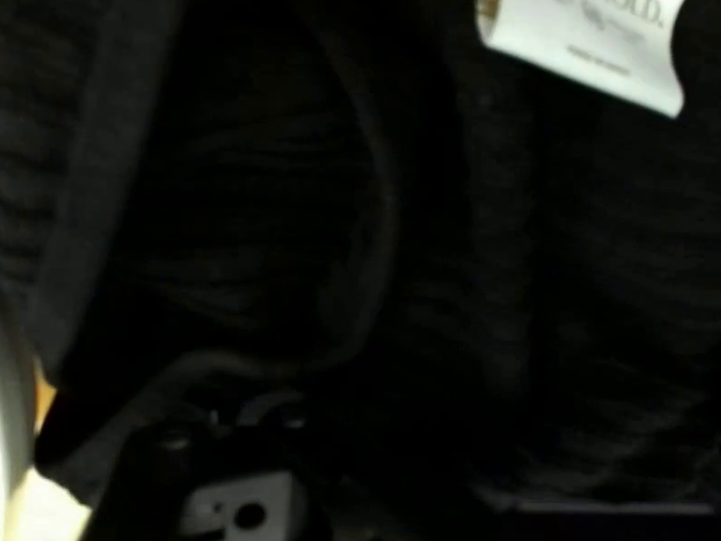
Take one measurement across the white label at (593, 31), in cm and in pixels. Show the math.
Actual span ≈ 3.6 cm
Endpoints: (475, 20), (671, 39)
Span in pixels = √((671 - 475)² + (39 - 20)²) = 197 px
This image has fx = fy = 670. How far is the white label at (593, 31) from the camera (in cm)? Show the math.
Distance = focal length × actual span / span in pixels = 670 × 3.6 / 197 = 12.2 cm
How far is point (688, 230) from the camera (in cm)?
13.4
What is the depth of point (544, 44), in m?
0.122
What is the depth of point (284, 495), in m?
0.114
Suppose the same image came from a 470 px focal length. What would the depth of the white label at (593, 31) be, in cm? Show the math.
Distance = focal length × actual span / span in pixels = 470 × 3.6 / 197 = 8.6 cm
